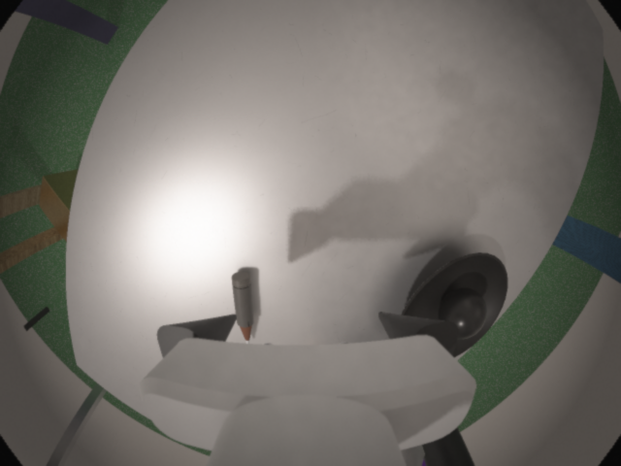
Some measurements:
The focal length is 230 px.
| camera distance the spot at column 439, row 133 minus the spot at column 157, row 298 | -49 mm |
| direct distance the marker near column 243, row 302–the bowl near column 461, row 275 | 235 mm |
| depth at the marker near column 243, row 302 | 204 mm |
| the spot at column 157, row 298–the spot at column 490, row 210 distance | 395 mm |
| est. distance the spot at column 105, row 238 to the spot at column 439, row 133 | 380 mm |
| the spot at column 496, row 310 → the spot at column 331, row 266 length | 225 mm |
